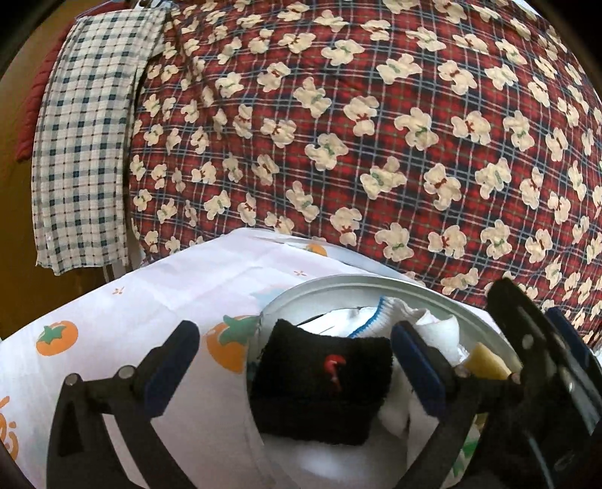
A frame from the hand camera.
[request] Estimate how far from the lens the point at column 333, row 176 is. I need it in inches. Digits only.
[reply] 15.0
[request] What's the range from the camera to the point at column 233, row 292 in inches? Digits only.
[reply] 11.7
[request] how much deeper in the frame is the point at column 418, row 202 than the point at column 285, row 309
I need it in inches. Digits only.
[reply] 4.8
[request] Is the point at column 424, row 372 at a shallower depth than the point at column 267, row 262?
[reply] Yep
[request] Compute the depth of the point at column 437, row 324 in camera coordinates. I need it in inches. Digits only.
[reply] 5.0
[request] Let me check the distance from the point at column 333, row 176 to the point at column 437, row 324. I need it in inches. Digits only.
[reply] 12.5
